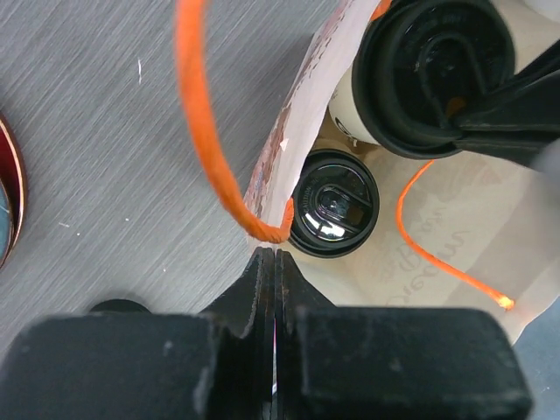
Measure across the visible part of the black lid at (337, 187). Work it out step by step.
Real size ≈ 8.5 cm
Edge pixels: (332, 257), (340, 150)
Size in pixels = √((340 − 332)² + (257 − 150)²) = 107 px
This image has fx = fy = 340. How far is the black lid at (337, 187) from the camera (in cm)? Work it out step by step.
Distance from the camera = focal length × real size / size in pixels = 340 × 8.5 / 107 = 27.0 cm
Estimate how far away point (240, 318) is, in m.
0.07
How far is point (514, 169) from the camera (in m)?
0.21
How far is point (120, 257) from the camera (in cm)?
39.6
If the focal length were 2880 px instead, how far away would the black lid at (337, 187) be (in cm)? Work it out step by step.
Distance from the camera = focal length × real size / size in pixels = 2880 × 8.5 / 107 = 228.8 cm
